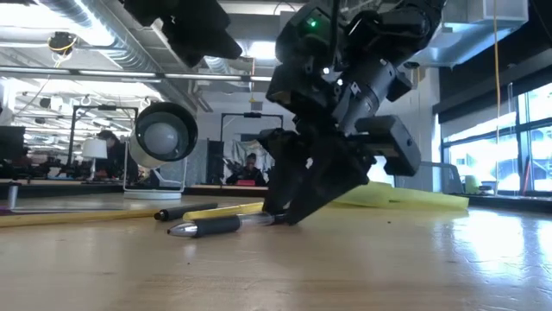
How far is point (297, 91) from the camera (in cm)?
24.0
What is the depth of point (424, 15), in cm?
30.0
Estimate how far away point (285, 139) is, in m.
0.30
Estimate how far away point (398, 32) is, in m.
0.29
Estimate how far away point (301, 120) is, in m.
0.29
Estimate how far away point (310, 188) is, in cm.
24.1
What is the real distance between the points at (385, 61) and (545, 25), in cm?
27.7
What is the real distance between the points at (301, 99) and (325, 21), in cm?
10.5
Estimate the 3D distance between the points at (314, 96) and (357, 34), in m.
0.11
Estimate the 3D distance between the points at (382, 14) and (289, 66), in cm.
12.1
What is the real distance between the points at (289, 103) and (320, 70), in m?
0.05
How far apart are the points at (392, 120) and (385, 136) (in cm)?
1.2
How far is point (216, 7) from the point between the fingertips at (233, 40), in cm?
2.8
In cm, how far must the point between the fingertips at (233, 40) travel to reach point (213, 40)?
3.5
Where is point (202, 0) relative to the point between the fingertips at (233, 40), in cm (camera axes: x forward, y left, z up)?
-2.3, 1.9, 2.0
